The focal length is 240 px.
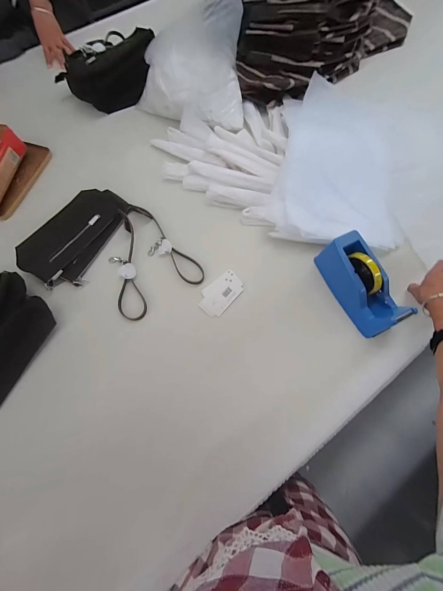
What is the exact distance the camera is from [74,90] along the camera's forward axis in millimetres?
678

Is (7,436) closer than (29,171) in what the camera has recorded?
Yes

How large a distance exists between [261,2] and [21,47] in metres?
0.789

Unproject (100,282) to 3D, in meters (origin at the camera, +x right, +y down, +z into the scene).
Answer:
(-0.274, -0.030, 0.550)

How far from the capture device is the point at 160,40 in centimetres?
60.9

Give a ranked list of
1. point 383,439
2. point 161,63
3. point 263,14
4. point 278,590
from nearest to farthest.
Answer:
point 278,590, point 161,63, point 263,14, point 383,439

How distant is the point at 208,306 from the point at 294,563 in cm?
39.0

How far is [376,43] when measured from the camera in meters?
0.781

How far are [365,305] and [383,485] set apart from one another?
39.92 inches

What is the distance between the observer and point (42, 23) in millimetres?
748

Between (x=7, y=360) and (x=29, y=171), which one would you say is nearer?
(x=7, y=360)

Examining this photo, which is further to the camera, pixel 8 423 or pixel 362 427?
pixel 362 427

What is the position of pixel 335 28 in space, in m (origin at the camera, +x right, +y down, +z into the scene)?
(0.302, -0.705, 0.643)

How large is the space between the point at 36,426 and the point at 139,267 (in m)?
0.356

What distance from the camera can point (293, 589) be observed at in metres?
0.189

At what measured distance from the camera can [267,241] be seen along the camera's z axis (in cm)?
59.3

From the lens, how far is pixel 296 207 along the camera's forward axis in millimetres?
534

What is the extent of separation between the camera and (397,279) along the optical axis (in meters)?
0.536

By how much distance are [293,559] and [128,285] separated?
49.8cm

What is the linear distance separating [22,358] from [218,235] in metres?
0.497

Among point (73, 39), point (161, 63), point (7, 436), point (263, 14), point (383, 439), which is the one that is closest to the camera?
point (7, 436)

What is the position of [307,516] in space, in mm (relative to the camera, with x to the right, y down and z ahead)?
(149, 382, 422)

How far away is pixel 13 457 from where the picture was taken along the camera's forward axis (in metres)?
0.423
